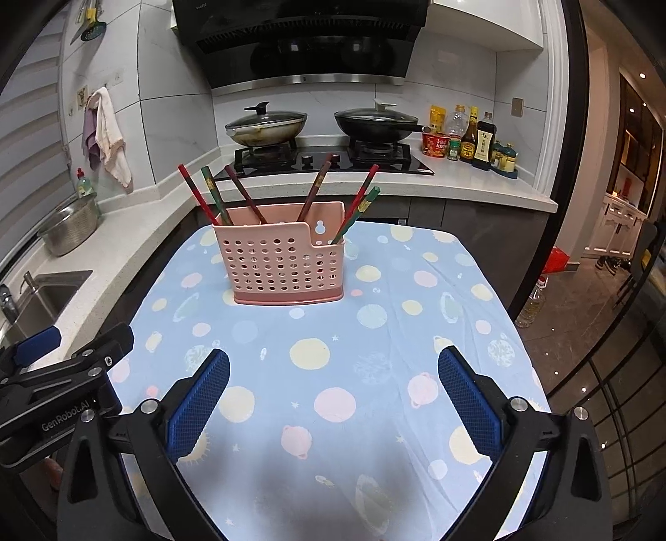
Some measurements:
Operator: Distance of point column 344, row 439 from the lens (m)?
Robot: Roughly 0.25 m.
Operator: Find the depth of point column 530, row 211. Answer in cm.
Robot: I'd estimate 74 cm.
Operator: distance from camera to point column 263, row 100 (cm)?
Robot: Around 98 cm.
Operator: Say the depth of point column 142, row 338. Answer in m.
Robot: Looks like 0.33 m.
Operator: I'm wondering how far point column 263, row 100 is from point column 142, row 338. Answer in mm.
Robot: ~1145 mm
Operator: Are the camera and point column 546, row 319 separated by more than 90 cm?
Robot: Yes
